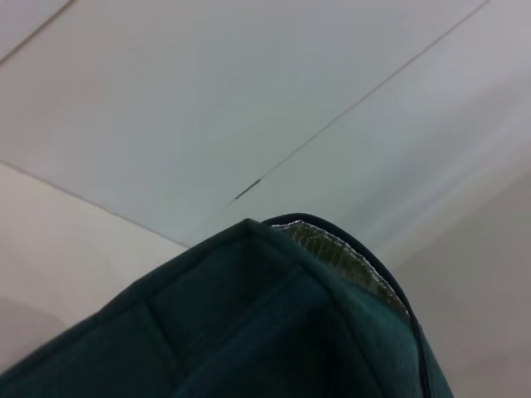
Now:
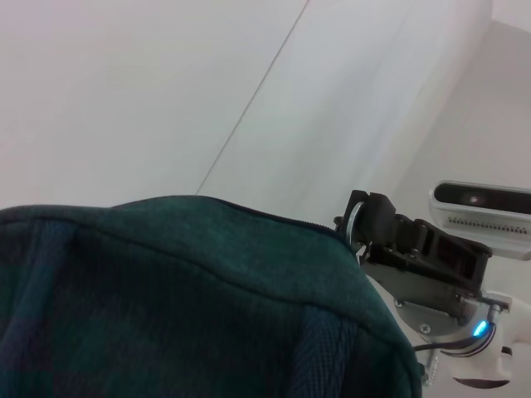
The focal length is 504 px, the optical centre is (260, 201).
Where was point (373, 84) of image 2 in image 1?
[507, 106]
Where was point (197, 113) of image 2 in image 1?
[335, 73]
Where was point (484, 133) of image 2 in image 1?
out of view
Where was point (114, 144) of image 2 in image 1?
[248, 76]
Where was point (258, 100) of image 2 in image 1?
[395, 82]
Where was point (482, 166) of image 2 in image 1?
out of view
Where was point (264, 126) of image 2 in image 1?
[387, 109]
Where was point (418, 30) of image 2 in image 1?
out of view
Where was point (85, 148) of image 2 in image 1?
[220, 70]
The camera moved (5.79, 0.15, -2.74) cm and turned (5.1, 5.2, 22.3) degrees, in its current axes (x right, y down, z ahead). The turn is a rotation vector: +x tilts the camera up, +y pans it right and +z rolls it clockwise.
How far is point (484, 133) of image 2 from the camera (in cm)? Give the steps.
Same point in image 1: out of view, so can't triangulate
Estimated depth ≈ 173.6 cm
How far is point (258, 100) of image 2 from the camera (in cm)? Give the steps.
Same point in image 1: (395, 82)
Lens distortion: small
Without the rotation = (395, 82) rotated by (-5.1, -5.2, -22.3) degrees = (301, 97)
Disparity in x = 301 - 258 = 43 px
Pixels from centre = 301 - 260 = 41 px
Depth = (focal length × move right - pixels from centre × move ahead) / disparity = (504 × 5.79 - 41 × (-2.74)) / 43 = (2918.16 - (-112.34)) / 43 = 3030.5 / 43 = 70.5 cm
